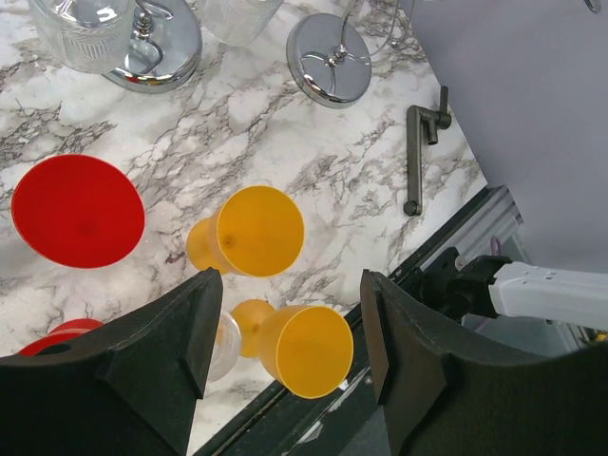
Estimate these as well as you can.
Between the spot at (x=588, y=151) and the spot at (x=290, y=417), the lens is nearest to the spot at (x=290, y=417).
The direct distance between the spot at (x=388, y=28) and the spot at (x=205, y=119) works out to 393mm.
The spot at (x=168, y=209) lies at roughly 454mm from the camera.
The spot at (x=395, y=69) is at a depth of 660mm.
From the viewpoint of this photo, the spot at (x=388, y=28) is 661mm away.
The spot at (x=387, y=254) and the spot at (x=205, y=119) differ in depth, and the closer of them is the spot at (x=205, y=119).
